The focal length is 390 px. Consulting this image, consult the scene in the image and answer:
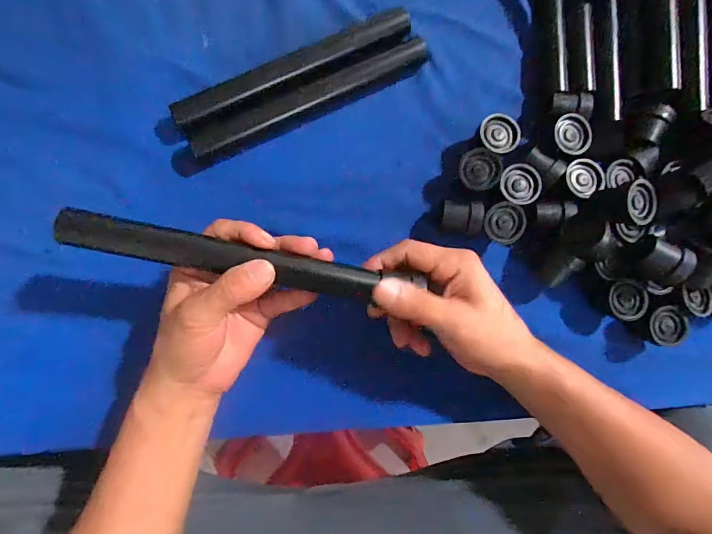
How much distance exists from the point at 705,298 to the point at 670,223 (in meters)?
0.072

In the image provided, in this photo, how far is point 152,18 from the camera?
34.0cm

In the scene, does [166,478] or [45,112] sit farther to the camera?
[45,112]

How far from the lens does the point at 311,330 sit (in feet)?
1.123

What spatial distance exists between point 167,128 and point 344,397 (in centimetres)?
27.7

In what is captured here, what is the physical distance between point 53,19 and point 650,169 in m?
0.532

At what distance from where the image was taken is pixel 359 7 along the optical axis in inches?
13.71

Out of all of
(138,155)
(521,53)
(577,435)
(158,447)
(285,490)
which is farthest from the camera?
(285,490)

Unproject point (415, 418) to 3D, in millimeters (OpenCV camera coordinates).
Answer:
(51, 129, 332)

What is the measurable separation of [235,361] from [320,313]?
0.267ft

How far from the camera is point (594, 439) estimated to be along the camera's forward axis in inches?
11.55

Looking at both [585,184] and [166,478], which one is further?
[585,184]

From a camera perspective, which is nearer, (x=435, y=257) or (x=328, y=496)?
(x=435, y=257)

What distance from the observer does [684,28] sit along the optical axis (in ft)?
1.120

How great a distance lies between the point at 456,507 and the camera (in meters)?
0.377

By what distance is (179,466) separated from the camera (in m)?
0.277

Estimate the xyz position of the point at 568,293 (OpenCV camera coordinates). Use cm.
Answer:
(19.1, 2.4, 35.0)

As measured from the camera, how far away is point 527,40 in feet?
1.209

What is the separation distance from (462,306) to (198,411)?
204 mm

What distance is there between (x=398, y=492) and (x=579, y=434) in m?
0.191

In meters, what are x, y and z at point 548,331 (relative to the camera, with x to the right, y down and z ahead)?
(0.181, 0.060, 0.365)

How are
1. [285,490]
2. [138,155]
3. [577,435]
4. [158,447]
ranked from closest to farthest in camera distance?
[158,447]
[577,435]
[138,155]
[285,490]

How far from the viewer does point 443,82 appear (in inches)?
14.23
